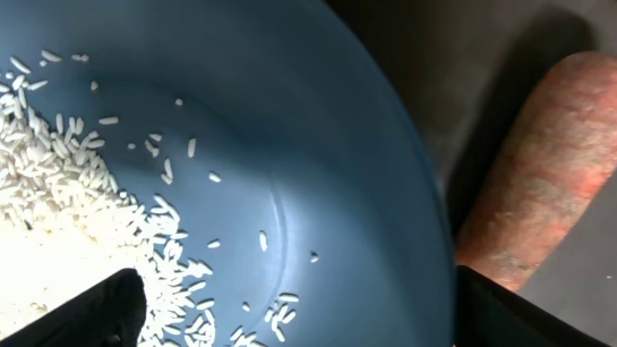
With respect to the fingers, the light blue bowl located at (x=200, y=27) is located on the left.
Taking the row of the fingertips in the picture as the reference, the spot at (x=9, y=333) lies below it.
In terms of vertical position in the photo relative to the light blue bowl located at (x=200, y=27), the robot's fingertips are further down.
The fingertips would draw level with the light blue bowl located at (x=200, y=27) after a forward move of 4.1 centimeters.
